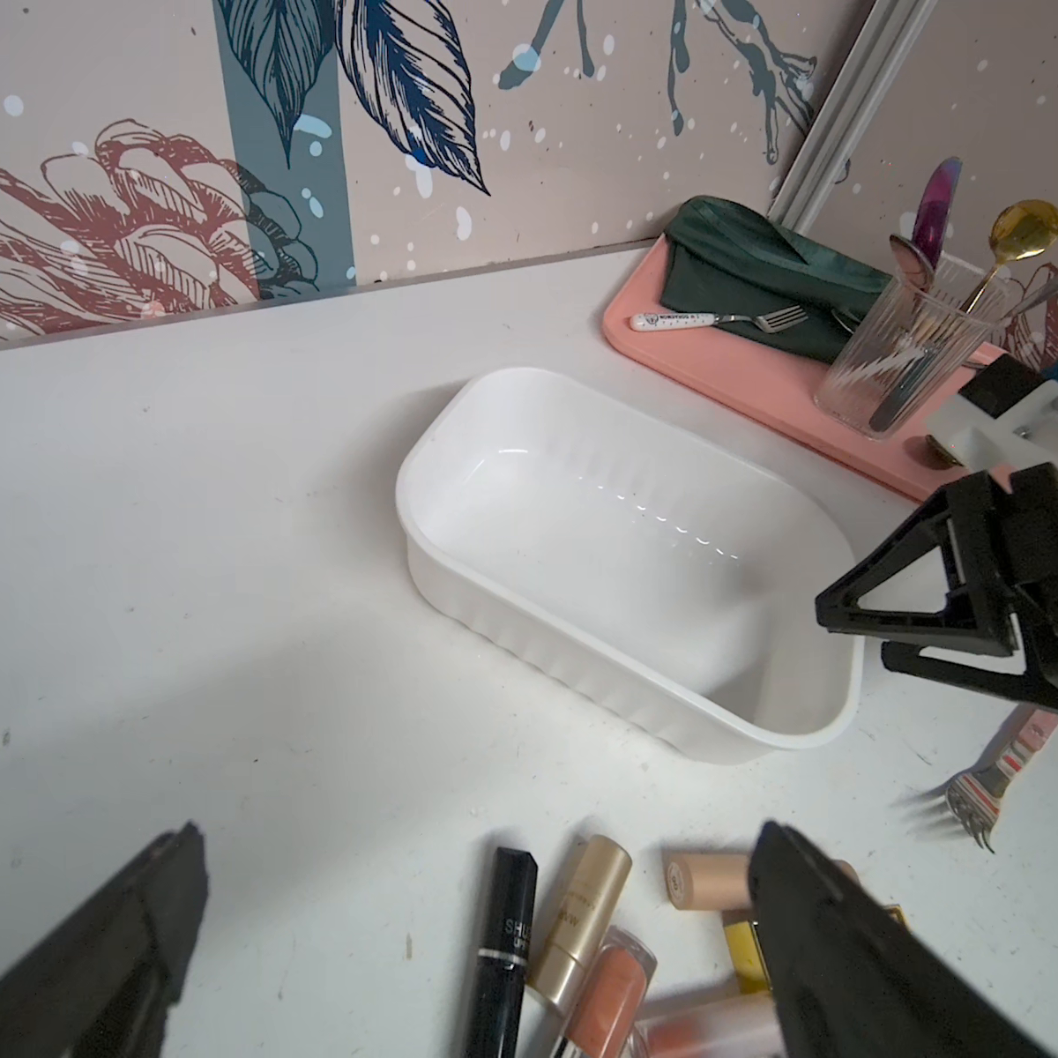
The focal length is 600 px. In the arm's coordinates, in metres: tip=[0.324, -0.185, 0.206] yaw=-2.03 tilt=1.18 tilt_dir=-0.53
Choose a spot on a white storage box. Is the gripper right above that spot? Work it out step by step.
White storage box: pixel (615, 548)
Where the gripper would land: (404, 976)
Gap right in the picture ~ 0.121 m
Gap up in the picture ~ 0.211 m
Picture right, in the arm's axes = (cos(yaw), sin(yaw)) = (cos(-2.03), sin(-2.03)) = (-0.443, -0.896)
Picture up, in the arm's axes = (-sin(yaw), cos(yaw)) = (0.896, -0.443)
Move = gap right * picture right + gap up * picture up = 0.121 * (-0.443, -0.896) + 0.211 * (0.896, -0.443) = (0.135, -0.202) m
Target = tip + move = (0.324, -0.185) + (0.135, -0.202) = (0.459, -0.387) m
Length of the move = sqrt(0.135**2 + (-0.202)**2) = 0.243 m
Lined up (within 0.02 m)? 0.243 >= 0.02, so no
